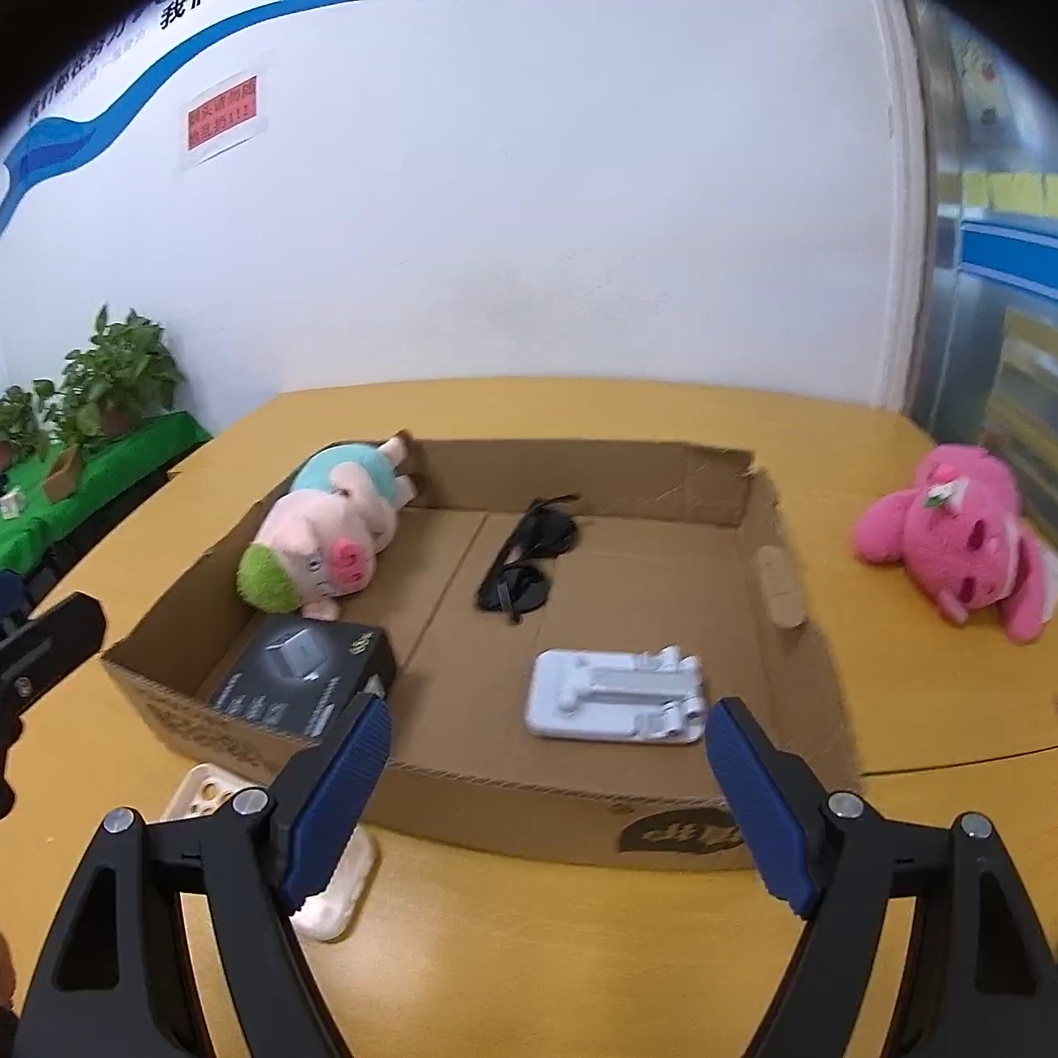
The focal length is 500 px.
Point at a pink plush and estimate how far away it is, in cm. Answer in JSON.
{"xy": [950, 536], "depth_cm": 32.3}
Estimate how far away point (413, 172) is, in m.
0.668
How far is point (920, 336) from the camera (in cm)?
69.6
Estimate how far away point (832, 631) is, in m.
0.352
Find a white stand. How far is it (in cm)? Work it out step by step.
Position in the image: (616, 695)
Endpoints: (528, 692), (703, 695)
Span in pixels = √((703 - 528)² + (695 - 692)²) = 175 px
Actual span ≈ 10.5 cm
Distance = focal length · actual span / span in pixels = 500 · 10.5 / 175 = 30.0 cm
